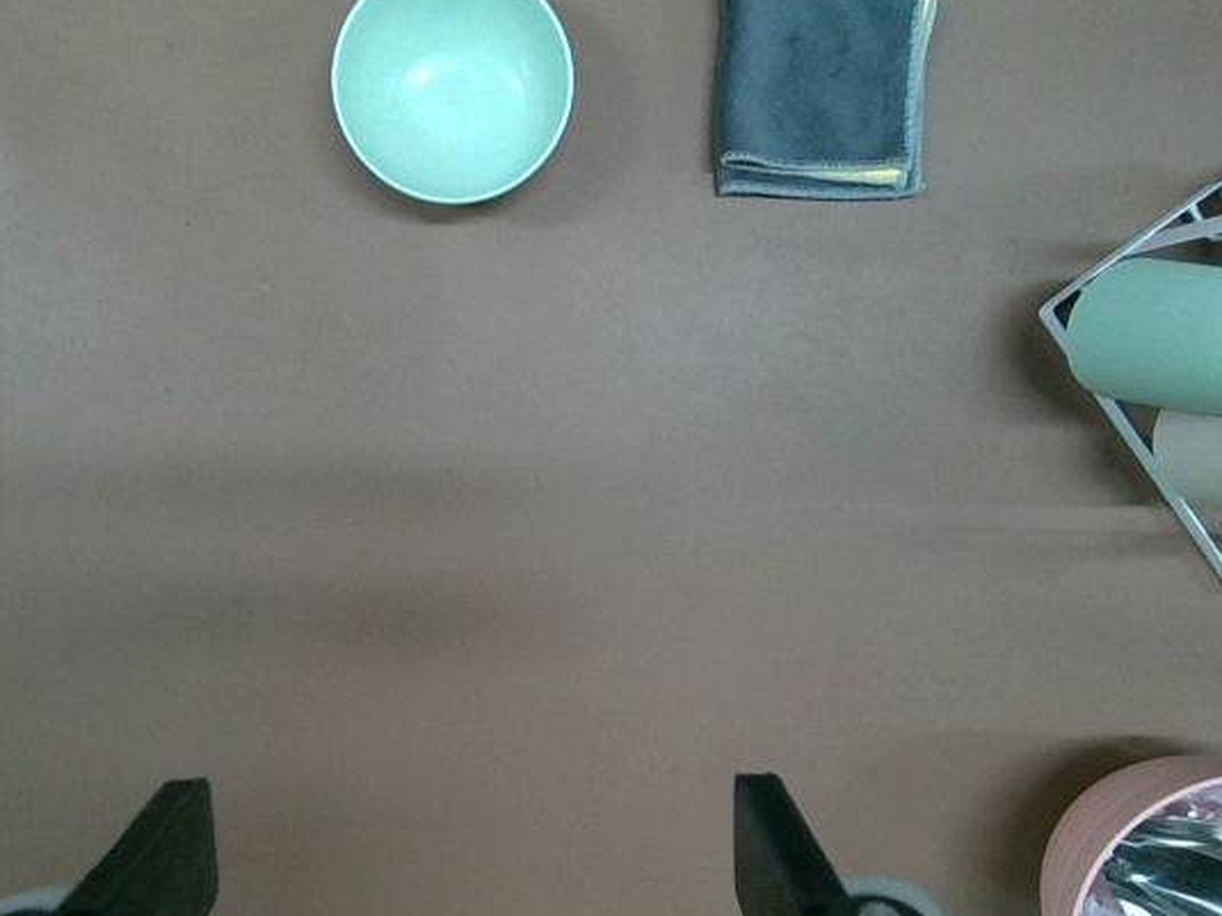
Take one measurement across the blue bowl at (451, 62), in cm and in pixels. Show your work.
Actual size ~ 13.9 cm
Opposite edges: (332, 79), (572, 79)
Apparent size = 572 - 332 = 240 px
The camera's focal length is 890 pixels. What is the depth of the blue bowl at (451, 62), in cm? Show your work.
Depth = focal length * actual size / apparent size = 890 * 13.9 / 240 = 51.5 cm
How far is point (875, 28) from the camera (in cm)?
52.3
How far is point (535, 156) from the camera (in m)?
0.512
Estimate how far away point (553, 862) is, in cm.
58.5
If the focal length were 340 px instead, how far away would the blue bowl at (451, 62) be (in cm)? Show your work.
Depth = focal length * actual size / apparent size = 340 * 13.9 / 240 = 19.7 cm
